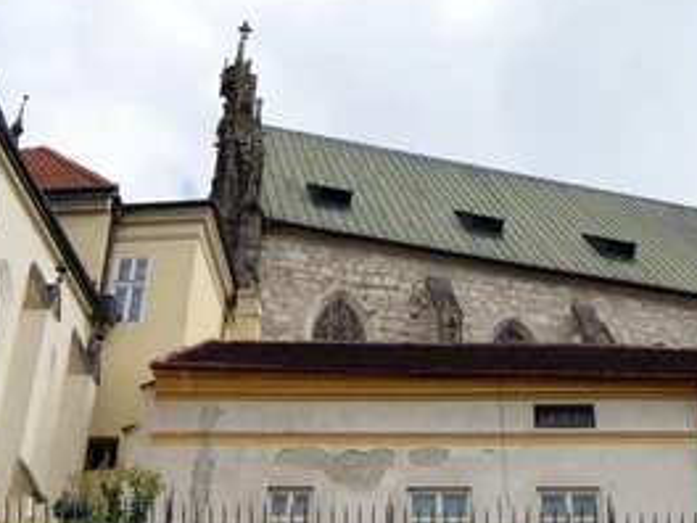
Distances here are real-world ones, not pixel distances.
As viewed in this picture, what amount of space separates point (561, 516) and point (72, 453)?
919 centimetres

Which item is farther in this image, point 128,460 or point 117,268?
point 117,268

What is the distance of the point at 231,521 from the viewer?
16516 millimetres

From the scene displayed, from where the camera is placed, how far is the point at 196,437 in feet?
56.3

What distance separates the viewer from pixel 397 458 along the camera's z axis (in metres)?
16.8

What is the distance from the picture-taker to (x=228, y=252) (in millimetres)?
27448

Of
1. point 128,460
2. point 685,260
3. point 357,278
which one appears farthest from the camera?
point 685,260

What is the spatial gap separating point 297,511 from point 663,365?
589 cm

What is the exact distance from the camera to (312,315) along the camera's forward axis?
28.5m

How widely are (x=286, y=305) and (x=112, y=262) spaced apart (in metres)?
5.17

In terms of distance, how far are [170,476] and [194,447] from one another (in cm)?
49

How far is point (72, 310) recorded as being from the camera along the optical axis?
2240cm

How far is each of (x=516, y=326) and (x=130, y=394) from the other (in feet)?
35.7

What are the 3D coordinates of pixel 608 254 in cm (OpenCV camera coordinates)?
(728, -18, 3414)

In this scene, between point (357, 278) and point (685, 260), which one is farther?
point (685, 260)

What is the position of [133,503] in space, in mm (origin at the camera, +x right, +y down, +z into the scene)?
(-2555, 2874, 15065)

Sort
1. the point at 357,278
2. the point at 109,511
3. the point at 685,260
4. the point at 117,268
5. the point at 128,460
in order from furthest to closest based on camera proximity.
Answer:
the point at 685,260 → the point at 357,278 → the point at 117,268 → the point at 128,460 → the point at 109,511

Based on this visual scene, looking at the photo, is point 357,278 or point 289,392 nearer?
point 289,392

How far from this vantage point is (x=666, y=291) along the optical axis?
107ft

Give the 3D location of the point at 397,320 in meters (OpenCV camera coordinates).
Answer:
(1.17, 1.39, 29.15)

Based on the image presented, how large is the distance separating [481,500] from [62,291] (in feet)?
29.4

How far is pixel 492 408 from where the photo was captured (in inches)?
673

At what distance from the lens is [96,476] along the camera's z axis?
2190 cm
